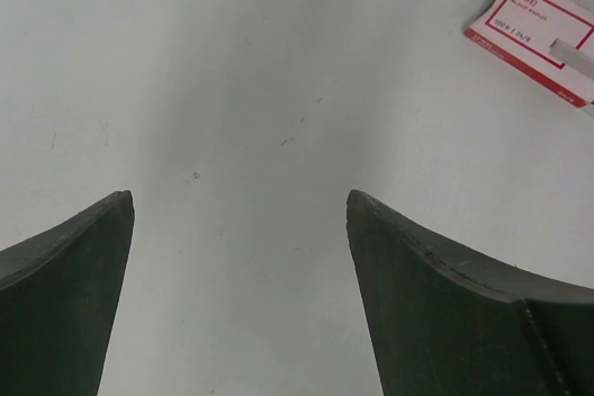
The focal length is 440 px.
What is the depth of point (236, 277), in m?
0.26
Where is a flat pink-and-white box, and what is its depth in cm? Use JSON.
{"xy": [540, 35], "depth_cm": 22.1}
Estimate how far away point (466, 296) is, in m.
0.07
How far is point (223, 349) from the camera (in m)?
0.25
